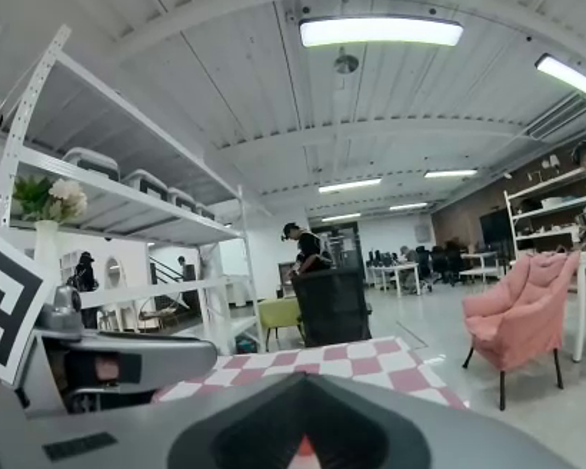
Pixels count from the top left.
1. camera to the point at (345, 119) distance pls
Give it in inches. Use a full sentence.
From the lens, the point at (345, 119) is about 112.2 inches away.
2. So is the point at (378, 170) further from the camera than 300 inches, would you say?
no
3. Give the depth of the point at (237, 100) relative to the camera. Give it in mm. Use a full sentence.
The z-distance from the camera to the point at (237, 100) is 2335 millimetres.
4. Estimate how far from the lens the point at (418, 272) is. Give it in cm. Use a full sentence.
The range from the camera to the point at (418, 272) is 466.9 centimetres.
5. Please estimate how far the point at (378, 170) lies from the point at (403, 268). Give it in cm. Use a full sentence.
The distance of the point at (378, 170) from the point at (403, 268) is about 222.1 centimetres.
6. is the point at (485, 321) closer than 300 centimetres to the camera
yes
